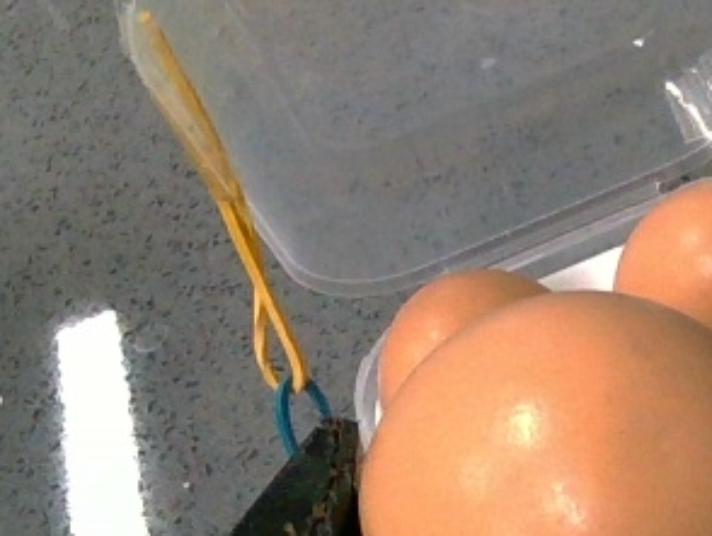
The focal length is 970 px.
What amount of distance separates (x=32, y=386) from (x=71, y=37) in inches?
6.29

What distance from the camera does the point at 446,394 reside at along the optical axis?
8.3cm

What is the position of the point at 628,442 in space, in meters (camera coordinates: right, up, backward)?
(0.021, -0.014, -0.074)

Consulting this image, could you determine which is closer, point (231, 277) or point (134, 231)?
point (231, 277)

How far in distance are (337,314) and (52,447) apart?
0.081 metres

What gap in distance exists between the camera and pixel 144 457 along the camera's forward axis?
0.247m

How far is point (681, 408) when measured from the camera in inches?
2.99

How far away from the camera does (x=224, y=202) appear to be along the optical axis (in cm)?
16.0

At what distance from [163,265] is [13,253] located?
2.22 inches

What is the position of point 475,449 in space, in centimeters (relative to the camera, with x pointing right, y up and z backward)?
(1.0, -1.5, -7.8)

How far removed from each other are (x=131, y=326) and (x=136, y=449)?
0.130 feet

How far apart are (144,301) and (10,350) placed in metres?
0.041

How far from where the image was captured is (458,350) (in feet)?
0.281

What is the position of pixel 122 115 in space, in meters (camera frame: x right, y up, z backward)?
(-0.078, 0.052, -0.337)

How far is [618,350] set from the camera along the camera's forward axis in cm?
7.9

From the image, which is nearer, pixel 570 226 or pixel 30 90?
pixel 570 226

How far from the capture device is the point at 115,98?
0.344 meters

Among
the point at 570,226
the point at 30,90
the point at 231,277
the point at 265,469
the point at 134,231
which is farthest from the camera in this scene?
the point at 30,90

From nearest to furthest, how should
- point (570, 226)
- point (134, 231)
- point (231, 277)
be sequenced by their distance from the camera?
1. point (570, 226)
2. point (231, 277)
3. point (134, 231)

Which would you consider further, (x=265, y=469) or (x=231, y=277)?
(x=231, y=277)

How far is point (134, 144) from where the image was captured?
32.4cm

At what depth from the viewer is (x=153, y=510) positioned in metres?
0.237
